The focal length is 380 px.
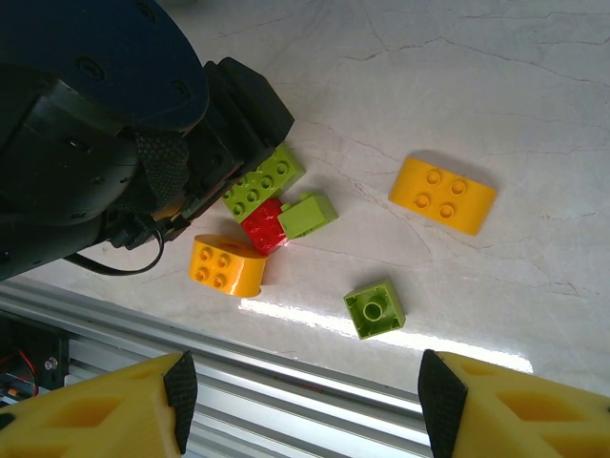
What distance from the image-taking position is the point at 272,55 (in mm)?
290

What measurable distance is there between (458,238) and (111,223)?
0.210m

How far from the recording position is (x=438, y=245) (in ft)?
0.840

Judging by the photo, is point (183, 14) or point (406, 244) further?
point (183, 14)

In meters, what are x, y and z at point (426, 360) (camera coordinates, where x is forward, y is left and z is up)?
(0.089, -0.030, -0.031)

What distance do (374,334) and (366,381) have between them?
54 millimetres

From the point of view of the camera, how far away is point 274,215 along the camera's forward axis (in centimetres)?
28.1

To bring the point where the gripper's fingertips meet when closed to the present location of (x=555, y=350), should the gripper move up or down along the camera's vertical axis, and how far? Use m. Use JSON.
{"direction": "down", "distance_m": 0.041}

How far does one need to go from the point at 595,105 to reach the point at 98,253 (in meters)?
0.422

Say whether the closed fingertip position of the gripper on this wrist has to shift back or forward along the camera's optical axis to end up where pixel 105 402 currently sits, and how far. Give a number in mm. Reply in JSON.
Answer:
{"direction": "back", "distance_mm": 24}

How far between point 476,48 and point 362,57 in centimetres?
7.4

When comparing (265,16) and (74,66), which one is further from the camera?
(265,16)

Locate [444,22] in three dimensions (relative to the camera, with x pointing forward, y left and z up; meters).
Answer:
(0.243, -0.094, 0.136)

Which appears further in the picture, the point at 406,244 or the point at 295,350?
the point at 295,350

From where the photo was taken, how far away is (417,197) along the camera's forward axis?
0.238 meters

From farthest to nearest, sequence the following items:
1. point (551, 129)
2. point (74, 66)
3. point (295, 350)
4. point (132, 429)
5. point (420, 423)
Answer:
point (295, 350)
point (420, 423)
point (551, 129)
point (74, 66)
point (132, 429)

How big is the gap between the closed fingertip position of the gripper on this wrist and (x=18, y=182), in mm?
93

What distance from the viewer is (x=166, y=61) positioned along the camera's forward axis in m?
0.109

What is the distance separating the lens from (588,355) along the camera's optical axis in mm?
229

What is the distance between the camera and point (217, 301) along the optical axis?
329mm

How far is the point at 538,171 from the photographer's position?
23.0cm

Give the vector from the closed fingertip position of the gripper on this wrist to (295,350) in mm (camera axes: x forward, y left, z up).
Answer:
(211, 5, -63)

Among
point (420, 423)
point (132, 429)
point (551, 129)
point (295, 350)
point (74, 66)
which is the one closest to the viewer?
point (132, 429)

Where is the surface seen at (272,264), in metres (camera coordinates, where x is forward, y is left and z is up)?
(0.306, 0.023, -0.028)

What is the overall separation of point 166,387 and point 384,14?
0.270m

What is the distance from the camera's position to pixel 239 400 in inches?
13.01
